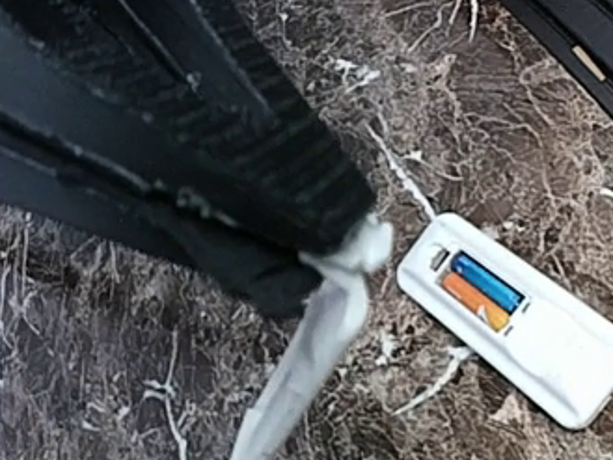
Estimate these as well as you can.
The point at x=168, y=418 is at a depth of 0.422 meters.
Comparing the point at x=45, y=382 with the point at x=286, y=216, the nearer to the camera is the point at x=286, y=216.
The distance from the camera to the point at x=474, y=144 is 0.358 meters.
